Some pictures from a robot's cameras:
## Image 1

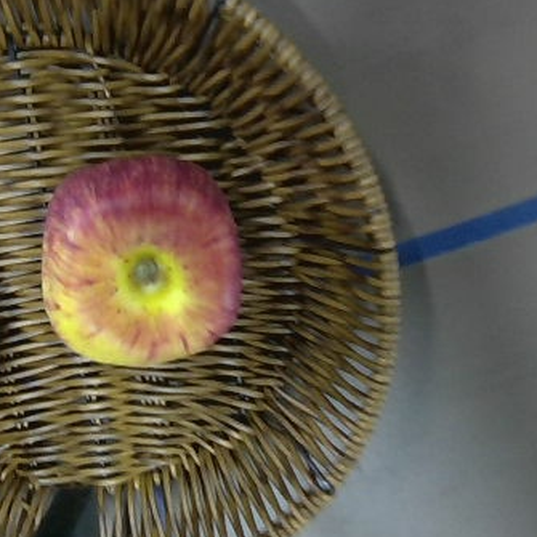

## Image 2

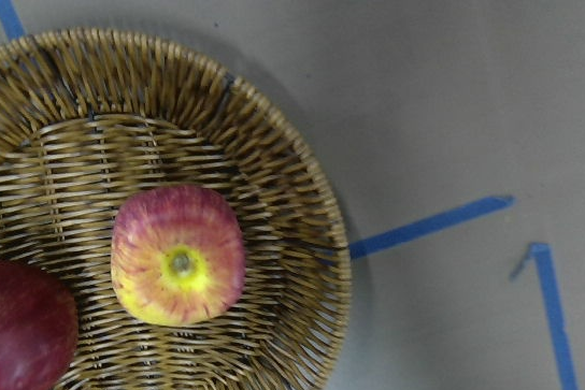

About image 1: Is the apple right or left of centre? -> left
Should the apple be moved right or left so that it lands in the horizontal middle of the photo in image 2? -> right
